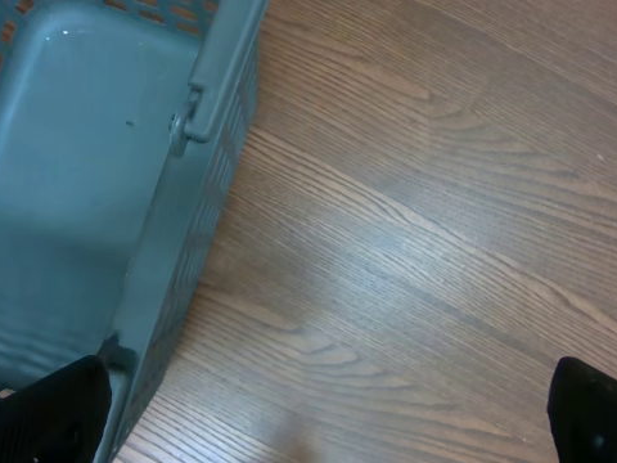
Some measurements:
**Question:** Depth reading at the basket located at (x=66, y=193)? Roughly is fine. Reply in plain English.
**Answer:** Roughly 0.42m from the viewpoint.

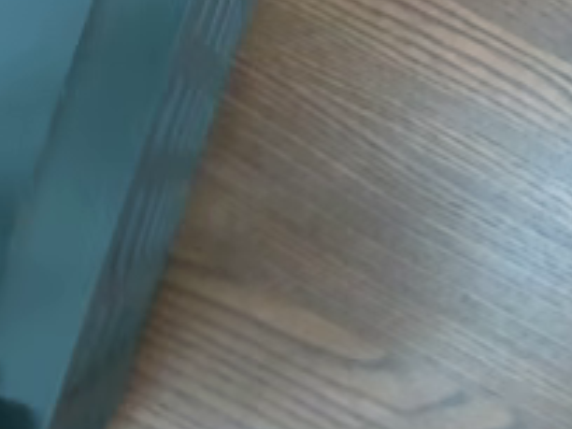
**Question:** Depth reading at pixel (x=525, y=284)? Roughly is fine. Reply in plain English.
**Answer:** Roughly 0.42m from the viewpoint.

